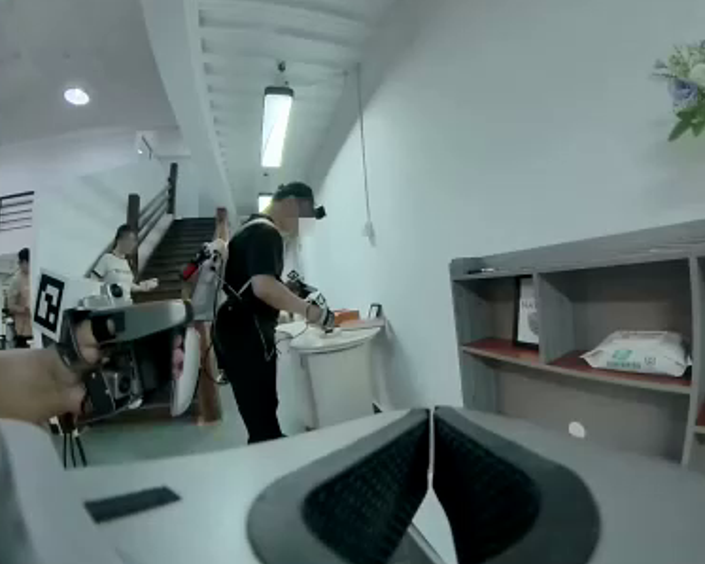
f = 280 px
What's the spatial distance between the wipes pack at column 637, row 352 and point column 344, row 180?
2.215 m
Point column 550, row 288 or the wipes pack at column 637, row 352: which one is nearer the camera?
the wipes pack at column 637, row 352
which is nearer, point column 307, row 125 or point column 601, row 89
point column 601, row 89
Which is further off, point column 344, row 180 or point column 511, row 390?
point column 344, row 180
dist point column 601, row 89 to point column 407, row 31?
1.201 m
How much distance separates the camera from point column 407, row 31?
1.159 m
